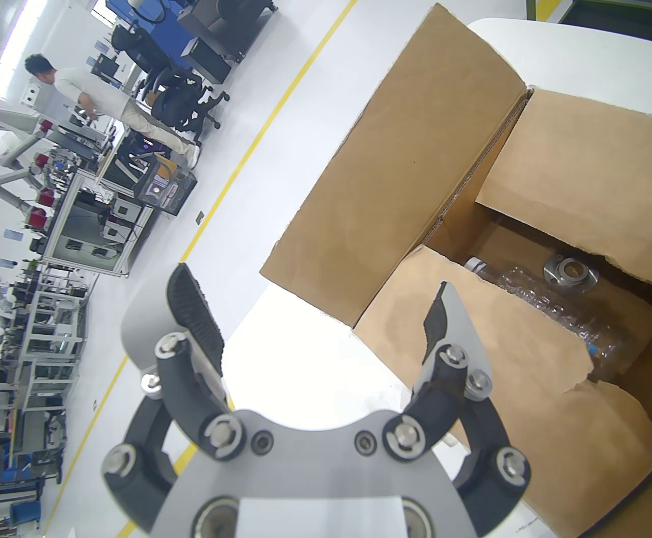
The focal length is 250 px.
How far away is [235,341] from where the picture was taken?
63.0cm

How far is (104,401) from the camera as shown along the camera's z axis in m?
2.484

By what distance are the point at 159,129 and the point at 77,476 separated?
4116 millimetres

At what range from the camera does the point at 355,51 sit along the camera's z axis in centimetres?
155.9

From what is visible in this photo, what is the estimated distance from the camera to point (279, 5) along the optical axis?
252.8cm

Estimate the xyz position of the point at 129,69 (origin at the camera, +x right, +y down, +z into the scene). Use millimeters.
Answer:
(-2882, -3101, 3404)

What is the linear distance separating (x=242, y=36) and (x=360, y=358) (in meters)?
3.563

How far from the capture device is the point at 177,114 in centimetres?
239.4

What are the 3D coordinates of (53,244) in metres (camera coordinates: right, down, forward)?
(-2.775, -0.283, 2.366)

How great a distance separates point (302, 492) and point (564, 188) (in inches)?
12.31

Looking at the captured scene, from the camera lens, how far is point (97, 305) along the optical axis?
11.322ft

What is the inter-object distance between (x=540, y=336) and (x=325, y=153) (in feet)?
4.950

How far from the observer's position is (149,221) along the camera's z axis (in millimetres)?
2941

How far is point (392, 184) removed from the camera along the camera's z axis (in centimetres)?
23.7

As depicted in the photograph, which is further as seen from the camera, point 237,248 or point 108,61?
point 108,61

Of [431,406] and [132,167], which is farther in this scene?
[132,167]

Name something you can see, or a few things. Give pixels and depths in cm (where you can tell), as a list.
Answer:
- clear plastic bottle (540, 305)
- metal flange (570, 272): 27.8 cm

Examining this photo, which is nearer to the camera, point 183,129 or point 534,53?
point 534,53
